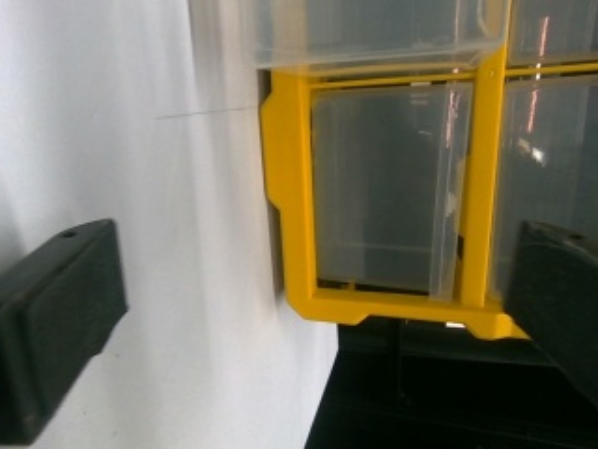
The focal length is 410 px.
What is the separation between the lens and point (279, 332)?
265mm

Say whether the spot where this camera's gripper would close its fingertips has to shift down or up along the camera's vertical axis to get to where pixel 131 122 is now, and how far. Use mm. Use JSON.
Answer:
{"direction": "up", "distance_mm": 38}

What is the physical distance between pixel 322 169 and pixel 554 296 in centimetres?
16.0

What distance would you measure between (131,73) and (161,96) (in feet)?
0.051

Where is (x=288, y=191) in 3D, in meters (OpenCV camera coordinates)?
(-0.006, -0.018, 0.227)

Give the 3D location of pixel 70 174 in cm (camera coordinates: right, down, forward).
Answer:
(-5.9, -1.3, 10.1)

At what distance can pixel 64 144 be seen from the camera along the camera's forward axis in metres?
0.099

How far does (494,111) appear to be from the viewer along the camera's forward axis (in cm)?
19.5

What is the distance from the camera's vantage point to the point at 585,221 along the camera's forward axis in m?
0.207

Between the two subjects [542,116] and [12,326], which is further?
[542,116]

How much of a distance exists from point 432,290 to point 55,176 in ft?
0.635

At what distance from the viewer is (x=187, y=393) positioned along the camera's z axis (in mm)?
160

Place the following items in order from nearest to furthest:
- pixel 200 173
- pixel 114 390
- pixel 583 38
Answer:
pixel 114 390 → pixel 200 173 → pixel 583 38

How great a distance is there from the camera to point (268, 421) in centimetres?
25.2

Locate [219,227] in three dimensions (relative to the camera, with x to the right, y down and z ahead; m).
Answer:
(-0.036, 0.001, 0.180)

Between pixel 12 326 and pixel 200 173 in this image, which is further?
pixel 200 173

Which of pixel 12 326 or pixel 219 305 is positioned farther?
pixel 219 305

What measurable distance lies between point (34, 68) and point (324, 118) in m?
0.154

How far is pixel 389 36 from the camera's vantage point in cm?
14.2

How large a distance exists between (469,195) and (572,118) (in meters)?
0.057

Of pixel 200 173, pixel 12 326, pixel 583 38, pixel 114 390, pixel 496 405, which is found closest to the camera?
pixel 12 326

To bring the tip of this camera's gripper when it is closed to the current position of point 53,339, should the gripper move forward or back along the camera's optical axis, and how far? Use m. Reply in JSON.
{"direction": "back", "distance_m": 0.051}

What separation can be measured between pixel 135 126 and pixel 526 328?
11.9 cm

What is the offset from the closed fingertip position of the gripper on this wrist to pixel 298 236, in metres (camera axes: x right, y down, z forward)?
(-0.004, 0.001, 0.121)

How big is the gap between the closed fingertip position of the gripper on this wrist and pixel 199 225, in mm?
68

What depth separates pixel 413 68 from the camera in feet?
0.590

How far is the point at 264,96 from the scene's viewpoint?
0.225m
